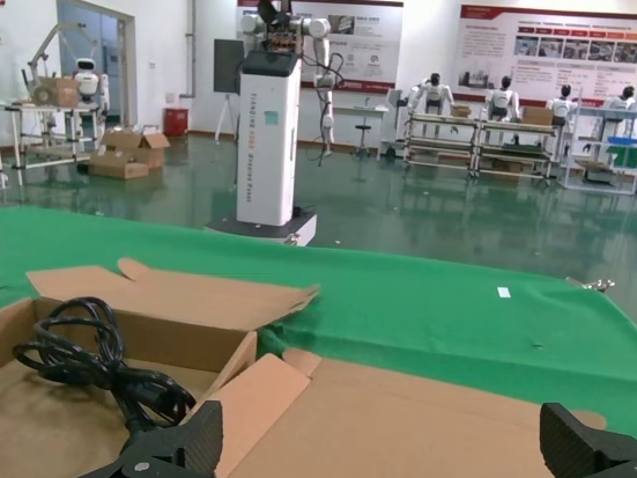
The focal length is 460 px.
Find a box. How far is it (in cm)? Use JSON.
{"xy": [535, 115], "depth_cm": 605.5}
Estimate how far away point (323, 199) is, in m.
4.317
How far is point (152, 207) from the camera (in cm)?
368.6
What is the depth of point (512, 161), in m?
6.062
